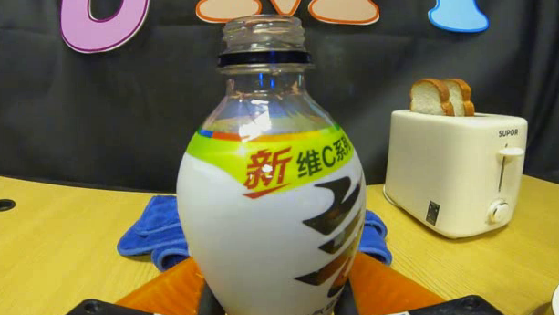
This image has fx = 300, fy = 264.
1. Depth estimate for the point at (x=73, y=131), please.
roughly 48.9 centimetres
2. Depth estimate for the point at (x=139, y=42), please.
roughly 46.0 centimetres
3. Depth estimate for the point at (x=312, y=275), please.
roughly 8.4 centimetres
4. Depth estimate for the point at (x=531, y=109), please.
roughly 53.4 centimetres
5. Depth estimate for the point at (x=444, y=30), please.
roughly 51.4 centimetres
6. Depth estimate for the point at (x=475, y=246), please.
roughly 26.1 centimetres
